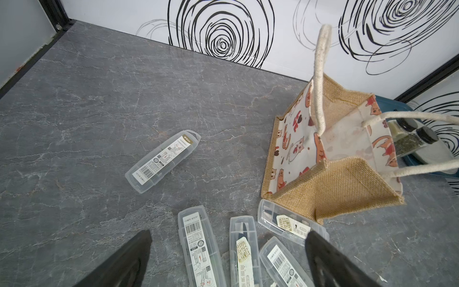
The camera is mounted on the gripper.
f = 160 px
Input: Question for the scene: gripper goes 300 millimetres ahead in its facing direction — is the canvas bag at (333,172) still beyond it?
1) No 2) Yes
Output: 1
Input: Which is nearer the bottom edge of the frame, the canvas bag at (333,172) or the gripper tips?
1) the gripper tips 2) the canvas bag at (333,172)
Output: 1
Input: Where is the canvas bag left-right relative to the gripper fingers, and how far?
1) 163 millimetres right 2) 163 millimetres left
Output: 1
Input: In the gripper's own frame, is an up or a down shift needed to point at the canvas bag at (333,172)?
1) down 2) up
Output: 1
